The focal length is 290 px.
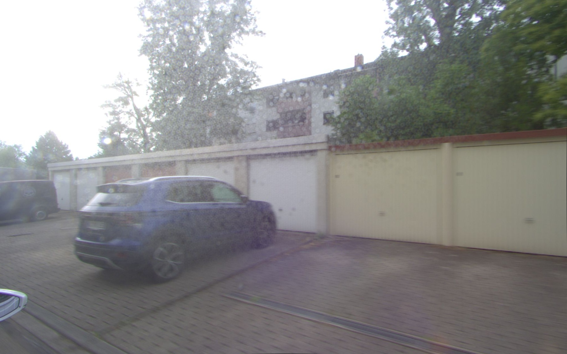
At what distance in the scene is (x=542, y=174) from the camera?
5677 millimetres

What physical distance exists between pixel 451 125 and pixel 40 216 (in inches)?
721

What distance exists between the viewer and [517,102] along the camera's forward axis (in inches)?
442

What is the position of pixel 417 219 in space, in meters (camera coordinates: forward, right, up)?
(6.85, 3.15, -0.85)

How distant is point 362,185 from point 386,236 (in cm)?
137

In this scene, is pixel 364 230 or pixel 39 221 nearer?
pixel 364 230

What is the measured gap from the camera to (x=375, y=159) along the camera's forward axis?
292 inches

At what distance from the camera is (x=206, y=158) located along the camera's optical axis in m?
10.5

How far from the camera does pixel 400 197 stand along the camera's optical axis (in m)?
7.09

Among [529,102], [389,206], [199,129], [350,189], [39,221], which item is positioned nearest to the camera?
[389,206]

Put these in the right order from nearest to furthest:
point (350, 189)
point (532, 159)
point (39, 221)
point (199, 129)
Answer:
point (532, 159)
point (350, 189)
point (39, 221)
point (199, 129)

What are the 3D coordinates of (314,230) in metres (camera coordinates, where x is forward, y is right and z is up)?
(8.16, 0.86, -1.30)

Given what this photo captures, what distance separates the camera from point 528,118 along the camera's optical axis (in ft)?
31.8

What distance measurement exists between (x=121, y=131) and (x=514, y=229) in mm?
27522

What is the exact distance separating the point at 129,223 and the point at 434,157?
249 inches

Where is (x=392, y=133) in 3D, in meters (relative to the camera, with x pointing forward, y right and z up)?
(12.46, 4.65, 2.01)

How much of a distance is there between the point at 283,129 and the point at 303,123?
245cm

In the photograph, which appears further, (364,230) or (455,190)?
(364,230)

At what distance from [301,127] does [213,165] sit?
20.9 m

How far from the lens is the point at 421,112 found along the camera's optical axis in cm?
1198

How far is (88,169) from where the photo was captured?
15.2 m

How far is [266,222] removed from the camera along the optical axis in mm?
6579
